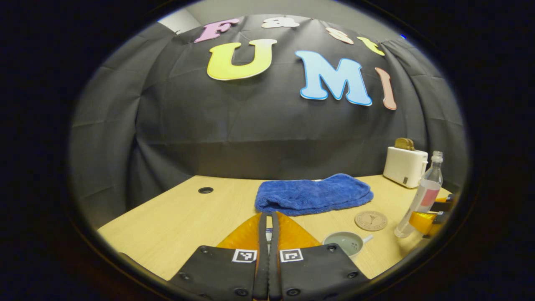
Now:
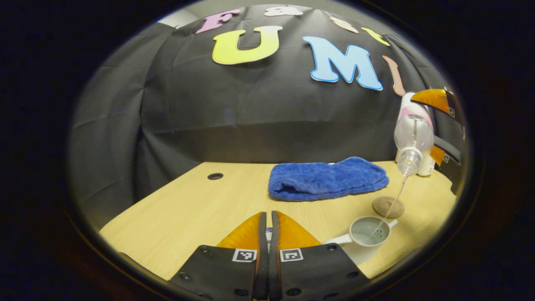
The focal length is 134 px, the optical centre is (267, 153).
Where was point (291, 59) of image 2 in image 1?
[283, 76]
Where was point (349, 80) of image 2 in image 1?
[338, 97]
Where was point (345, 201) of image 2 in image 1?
[327, 216]
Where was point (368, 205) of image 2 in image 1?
[350, 220]
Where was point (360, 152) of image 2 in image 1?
[346, 167]
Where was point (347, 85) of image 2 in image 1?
[336, 102]
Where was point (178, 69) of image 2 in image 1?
[174, 81]
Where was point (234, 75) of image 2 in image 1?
[227, 91]
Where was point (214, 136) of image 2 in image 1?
[206, 150]
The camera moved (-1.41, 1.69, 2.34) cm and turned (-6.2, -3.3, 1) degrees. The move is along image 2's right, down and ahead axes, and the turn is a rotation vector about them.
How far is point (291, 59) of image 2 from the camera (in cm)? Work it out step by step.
Match in image 1: (283, 76)
Lens distortion: too large to triangulate
Depth ≈ 41.8 cm
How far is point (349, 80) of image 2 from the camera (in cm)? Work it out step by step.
Match in image 1: (338, 97)
Lens distortion: too large to triangulate
Depth ≈ 41.1 cm
